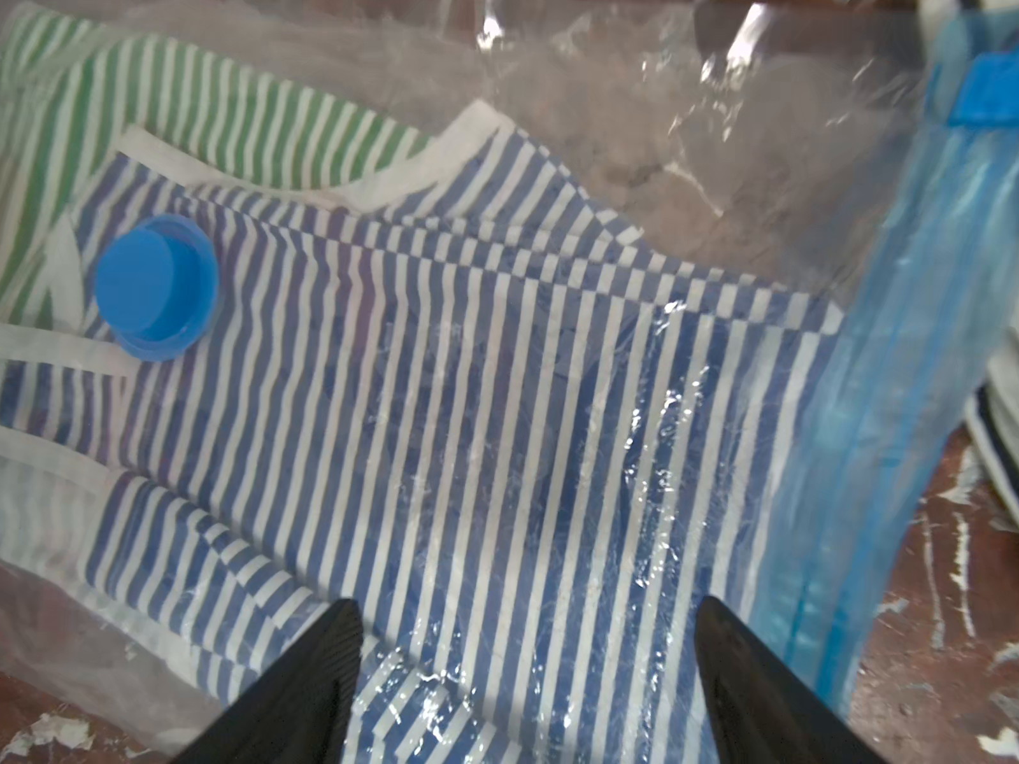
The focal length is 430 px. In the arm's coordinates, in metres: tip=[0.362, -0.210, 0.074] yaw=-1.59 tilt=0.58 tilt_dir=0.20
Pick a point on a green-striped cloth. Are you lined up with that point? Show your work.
Green-striped cloth: pixel (86, 77)
Going straight down, the gripper lands at: (545, 546)
Gap right in the picture ≈ -0.211 m
Gap up in the picture ≈ 0.190 m
Picture right, in the arm's axes = (cos(yaw), sin(yaw)) = (cos(-1.59), sin(-1.59)) = (-0.019, -1.000)
Picture up, in the arm's axes = (-sin(yaw), cos(yaw)) = (1.000, -0.019)
Move = gap right * picture right + gap up * picture up = -0.211 * (-0.019, -1.000) + 0.190 * (1.000, -0.019) = (0.194, 0.207) m
Target = tip + move = (0.362, -0.210) + (0.194, 0.207) = (0.556, -0.003) m
Length of the move = sqrt(0.194^2 + 0.207^2) = 0.284 m
Lined up (within 0.02 m)? 0.284 >= 0.02, so no
